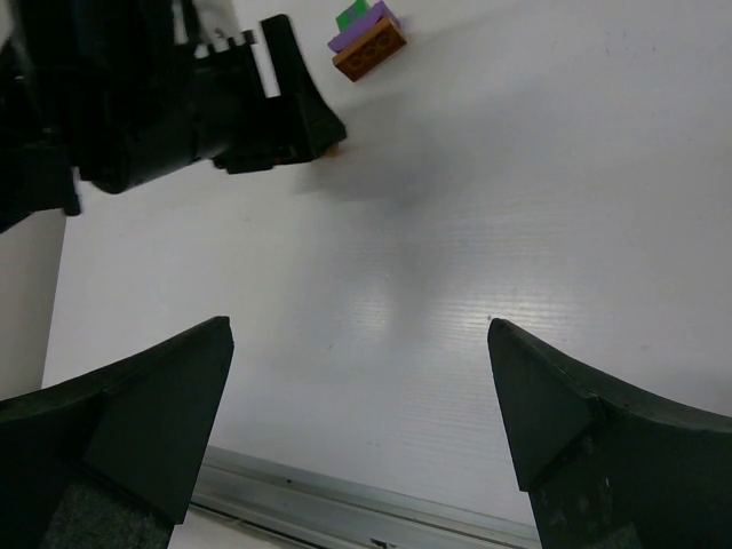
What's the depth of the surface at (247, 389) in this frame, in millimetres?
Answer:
Estimated at 446 millimetres.
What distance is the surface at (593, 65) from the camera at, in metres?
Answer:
Estimated at 0.315 metres.
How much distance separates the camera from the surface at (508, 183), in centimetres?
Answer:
Around 33.5 centimetres.
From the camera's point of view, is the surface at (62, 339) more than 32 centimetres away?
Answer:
Yes.
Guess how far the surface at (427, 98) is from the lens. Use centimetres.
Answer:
Maybe 38.5 centimetres.
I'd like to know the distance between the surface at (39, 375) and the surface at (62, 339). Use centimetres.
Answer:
Around 10.8 centimetres, point to point.
